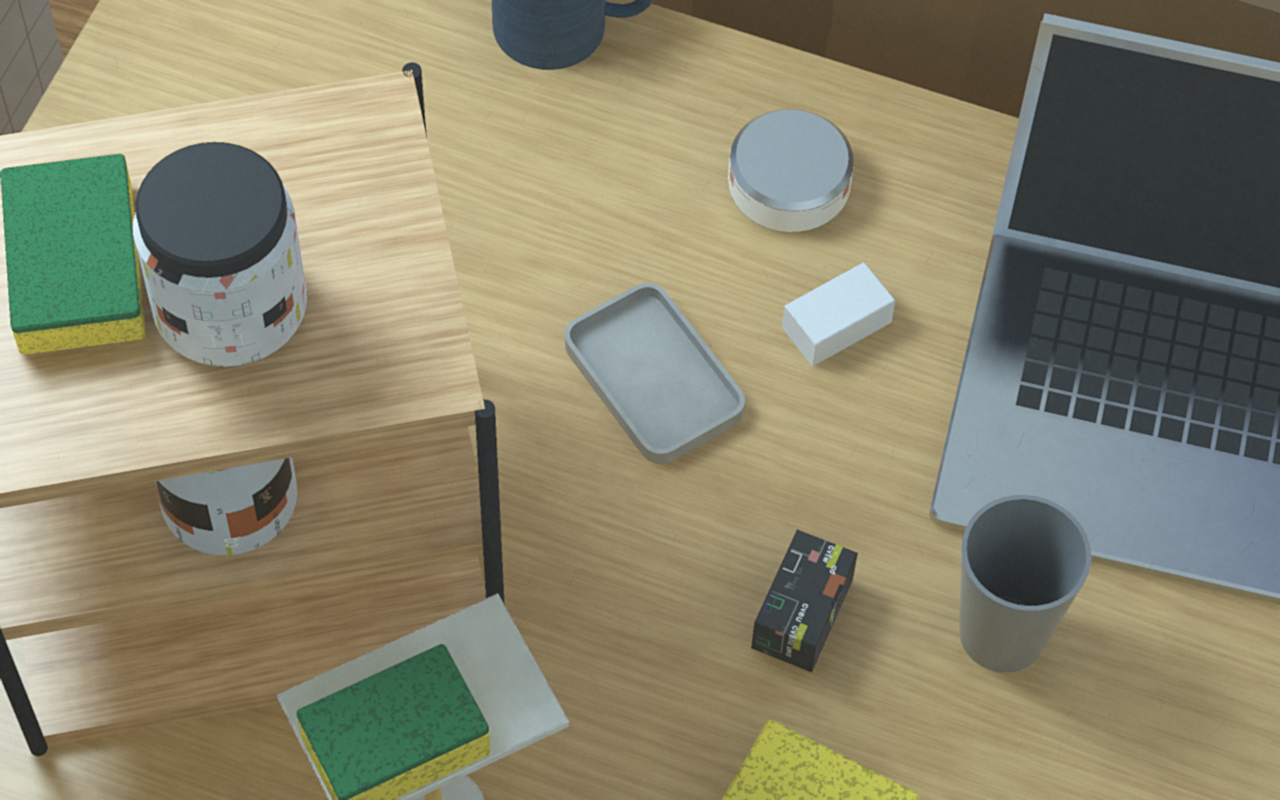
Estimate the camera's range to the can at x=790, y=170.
Looks like 1.97m.
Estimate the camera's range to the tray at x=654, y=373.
Looks like 1.93m.
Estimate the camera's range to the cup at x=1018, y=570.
Looks like 1.82m.
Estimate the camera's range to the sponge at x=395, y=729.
Looks like 1.58m.
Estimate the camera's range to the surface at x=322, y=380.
Looks like 1.55m.
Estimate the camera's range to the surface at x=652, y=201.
Looks like 2.00m.
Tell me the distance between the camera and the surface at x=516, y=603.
The camera is 1.84m from the surface at x=516, y=603.
